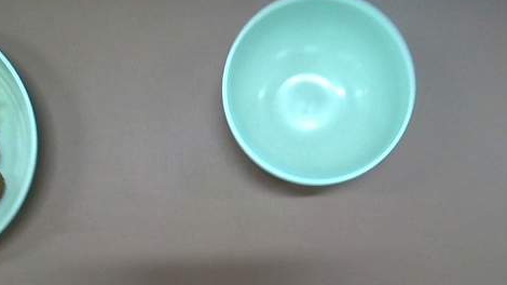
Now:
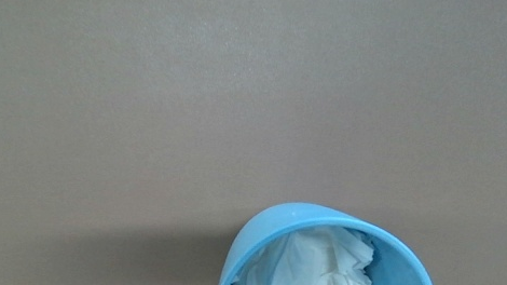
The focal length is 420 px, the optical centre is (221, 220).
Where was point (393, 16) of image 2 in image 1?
out of view
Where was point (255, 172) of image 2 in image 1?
out of view
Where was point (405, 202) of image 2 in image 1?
out of view
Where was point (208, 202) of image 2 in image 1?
out of view
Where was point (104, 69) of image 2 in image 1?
out of view
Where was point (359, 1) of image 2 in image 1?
out of view
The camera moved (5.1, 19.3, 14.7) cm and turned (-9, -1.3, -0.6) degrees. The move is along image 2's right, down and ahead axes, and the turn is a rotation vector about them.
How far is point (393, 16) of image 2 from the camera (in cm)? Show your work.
Match in image 1: out of view, so can't triangulate
Depth by eye ≈ 21.9 cm
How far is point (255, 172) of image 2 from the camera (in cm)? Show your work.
Match in image 1: out of view, so can't triangulate
Depth by eye ≈ 23.6 cm
